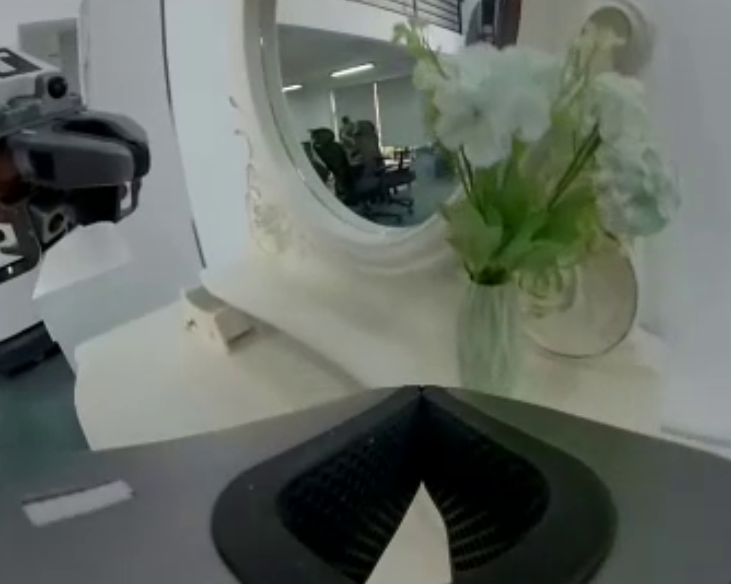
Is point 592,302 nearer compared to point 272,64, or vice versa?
point 592,302

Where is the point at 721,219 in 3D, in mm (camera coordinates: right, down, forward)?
(267, -40, 161)

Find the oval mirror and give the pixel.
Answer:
(381, 25)

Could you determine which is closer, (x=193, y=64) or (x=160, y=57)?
(x=193, y=64)

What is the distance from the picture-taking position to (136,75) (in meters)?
0.853

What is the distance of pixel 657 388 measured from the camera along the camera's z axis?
242 mm

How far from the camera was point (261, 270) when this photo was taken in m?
0.615

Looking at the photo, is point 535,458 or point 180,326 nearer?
point 535,458

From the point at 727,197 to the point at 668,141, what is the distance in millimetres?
65

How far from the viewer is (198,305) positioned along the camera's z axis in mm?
572

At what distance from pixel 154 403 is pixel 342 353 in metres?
0.339

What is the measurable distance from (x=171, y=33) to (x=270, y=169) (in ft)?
2.451

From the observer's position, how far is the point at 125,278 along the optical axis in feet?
3.672

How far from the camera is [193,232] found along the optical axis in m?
1.163

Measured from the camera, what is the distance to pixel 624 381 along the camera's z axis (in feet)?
0.852

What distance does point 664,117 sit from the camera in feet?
0.518

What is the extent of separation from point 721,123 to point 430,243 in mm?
283

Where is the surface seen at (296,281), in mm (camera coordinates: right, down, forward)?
(-116, -17, 563)
